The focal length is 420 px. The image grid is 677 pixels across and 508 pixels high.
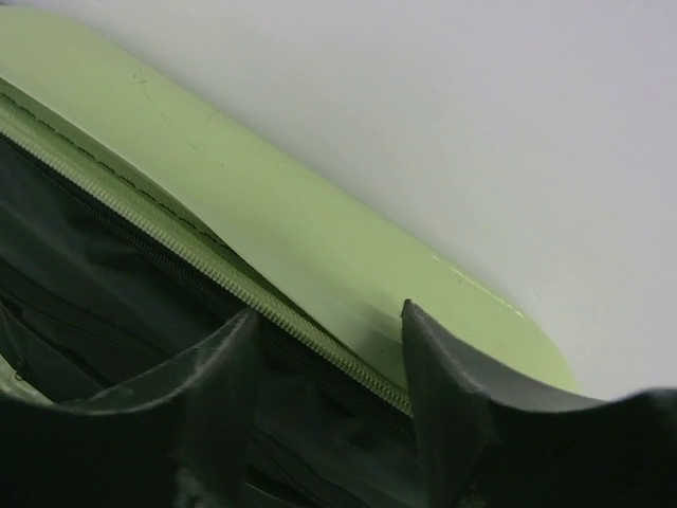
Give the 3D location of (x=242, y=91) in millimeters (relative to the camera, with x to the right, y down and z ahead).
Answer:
(-48, -84, 212)

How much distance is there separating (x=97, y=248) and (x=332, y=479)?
15.8 cm

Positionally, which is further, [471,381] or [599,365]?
[599,365]

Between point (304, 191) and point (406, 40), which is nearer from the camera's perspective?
point (406, 40)

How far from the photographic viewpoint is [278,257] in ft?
0.492

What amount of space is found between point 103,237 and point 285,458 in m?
0.140

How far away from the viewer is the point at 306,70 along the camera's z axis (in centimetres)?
19.3

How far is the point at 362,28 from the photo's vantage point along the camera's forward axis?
0.566ft

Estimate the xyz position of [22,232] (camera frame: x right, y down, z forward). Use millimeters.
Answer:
(-158, -11, 206)

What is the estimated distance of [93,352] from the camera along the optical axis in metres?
0.259

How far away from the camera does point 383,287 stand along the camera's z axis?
16.6 centimetres

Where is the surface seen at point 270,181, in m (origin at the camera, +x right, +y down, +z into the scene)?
(-0.029, -0.033, 0.184)

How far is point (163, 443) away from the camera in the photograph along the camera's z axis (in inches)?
2.51

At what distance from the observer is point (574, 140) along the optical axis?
0.161 meters

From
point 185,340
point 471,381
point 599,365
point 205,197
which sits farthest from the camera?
point 599,365

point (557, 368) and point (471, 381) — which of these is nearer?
point (471, 381)

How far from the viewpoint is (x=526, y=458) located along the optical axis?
5.6 centimetres

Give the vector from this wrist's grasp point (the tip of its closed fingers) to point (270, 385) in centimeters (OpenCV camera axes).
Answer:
(-2.5, 3.3, 2.1)

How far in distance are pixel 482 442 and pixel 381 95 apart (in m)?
0.155

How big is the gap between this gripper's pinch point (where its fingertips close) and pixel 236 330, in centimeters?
4.3

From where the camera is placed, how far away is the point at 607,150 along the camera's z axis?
15.8 centimetres

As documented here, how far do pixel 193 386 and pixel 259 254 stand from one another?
74mm

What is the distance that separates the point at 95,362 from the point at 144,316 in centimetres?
11.7

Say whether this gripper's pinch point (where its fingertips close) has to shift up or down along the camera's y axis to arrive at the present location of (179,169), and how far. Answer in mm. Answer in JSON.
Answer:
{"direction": "up", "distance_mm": 55}

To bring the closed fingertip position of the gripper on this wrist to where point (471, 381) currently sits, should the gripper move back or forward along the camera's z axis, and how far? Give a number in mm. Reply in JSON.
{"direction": "back", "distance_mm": 70}

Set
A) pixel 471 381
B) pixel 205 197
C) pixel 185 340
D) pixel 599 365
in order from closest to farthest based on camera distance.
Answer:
1. pixel 471 381
2. pixel 205 197
3. pixel 185 340
4. pixel 599 365

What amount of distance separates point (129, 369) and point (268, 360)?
5.06 inches
